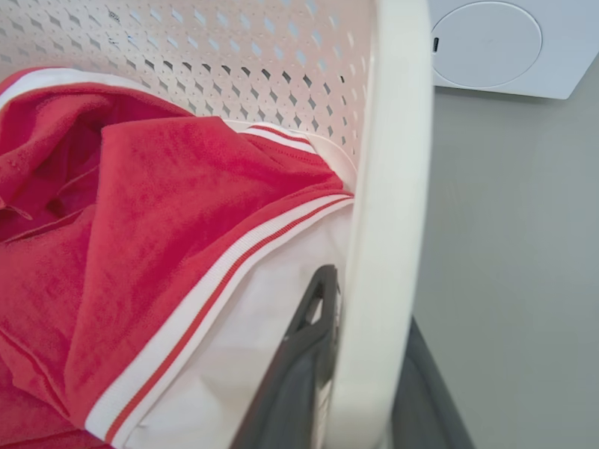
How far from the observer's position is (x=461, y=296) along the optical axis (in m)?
0.190

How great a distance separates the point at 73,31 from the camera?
18.0cm

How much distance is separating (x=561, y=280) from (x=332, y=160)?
0.136 metres

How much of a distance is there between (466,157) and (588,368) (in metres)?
0.126

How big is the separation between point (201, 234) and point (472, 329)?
0.142 m

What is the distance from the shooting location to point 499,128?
205 mm

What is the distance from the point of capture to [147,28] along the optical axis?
0.561 feet

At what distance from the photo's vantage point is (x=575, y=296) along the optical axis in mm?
175

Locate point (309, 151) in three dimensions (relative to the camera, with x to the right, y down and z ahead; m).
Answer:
(0.005, -0.036, 0.183)

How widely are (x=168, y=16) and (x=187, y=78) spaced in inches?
1.21

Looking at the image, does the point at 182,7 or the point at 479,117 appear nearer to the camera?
the point at 182,7

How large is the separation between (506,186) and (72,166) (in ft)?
0.721

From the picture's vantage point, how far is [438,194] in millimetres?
204

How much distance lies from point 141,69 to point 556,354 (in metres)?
0.251

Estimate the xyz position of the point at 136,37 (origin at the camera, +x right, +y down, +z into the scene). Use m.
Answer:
(-0.075, -0.087, 0.176)

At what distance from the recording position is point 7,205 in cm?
15.8

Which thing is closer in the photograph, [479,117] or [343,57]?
[343,57]

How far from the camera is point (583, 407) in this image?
0.533 feet

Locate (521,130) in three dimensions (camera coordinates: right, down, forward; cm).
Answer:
(13.1, -5.5, 20.2)

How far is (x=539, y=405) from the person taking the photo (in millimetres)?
168
